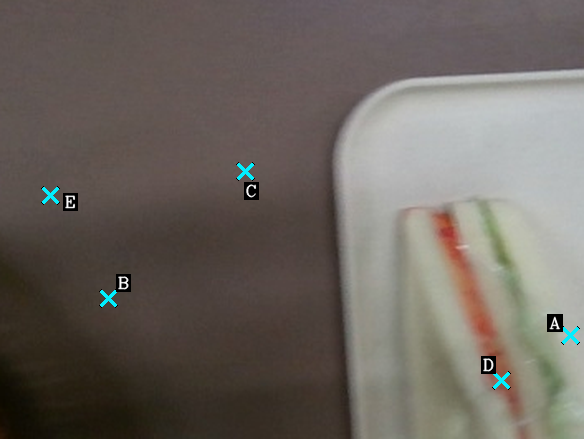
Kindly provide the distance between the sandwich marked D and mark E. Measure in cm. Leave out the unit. 20.8
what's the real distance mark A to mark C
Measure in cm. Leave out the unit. 16.4
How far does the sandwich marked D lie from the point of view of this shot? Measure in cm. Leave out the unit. 25.3
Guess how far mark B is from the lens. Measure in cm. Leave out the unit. 29.9
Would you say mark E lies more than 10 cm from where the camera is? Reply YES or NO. YES
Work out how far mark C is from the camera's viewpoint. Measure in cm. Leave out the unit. 28.2
